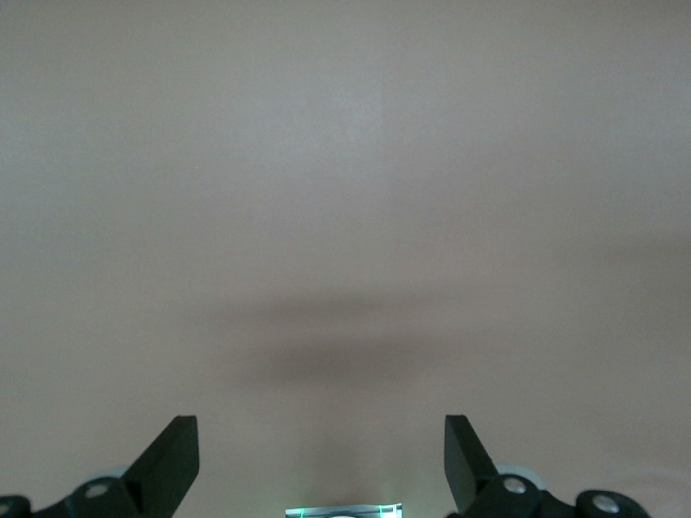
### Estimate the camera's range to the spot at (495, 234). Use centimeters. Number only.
62.4

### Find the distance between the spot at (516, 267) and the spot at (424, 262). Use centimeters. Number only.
14.1

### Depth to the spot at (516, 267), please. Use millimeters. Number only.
632

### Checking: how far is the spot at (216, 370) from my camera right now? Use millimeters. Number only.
646

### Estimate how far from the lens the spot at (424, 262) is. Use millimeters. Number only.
628

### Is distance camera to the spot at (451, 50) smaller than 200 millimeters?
No

